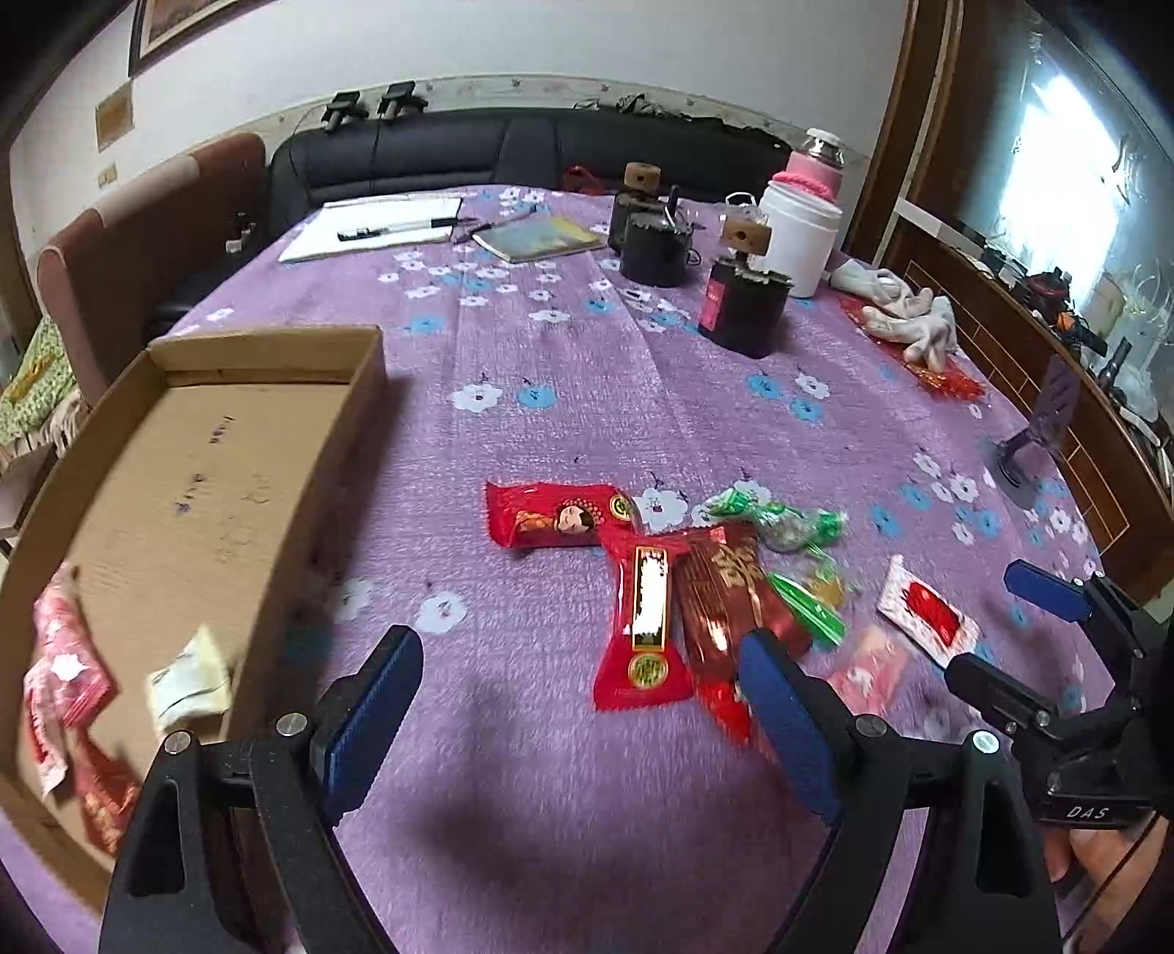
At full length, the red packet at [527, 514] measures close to 6 cm.
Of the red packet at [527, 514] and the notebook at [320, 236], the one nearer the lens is the red packet.
